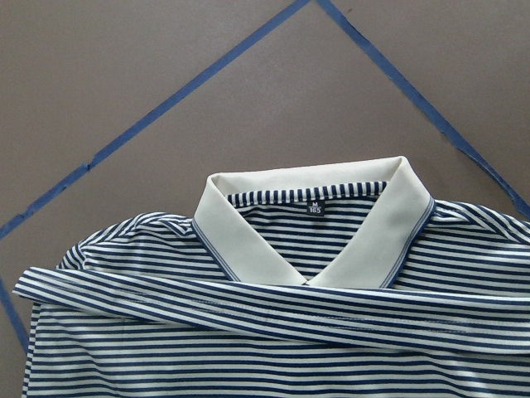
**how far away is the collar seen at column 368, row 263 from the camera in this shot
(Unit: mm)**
291

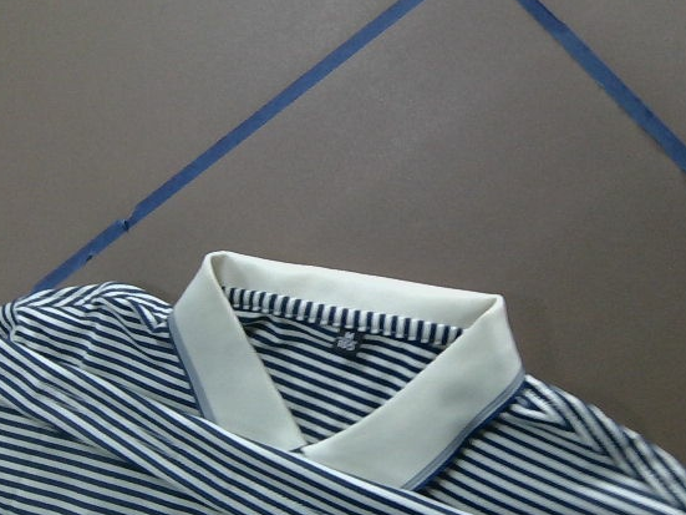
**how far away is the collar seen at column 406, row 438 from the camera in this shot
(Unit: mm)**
279

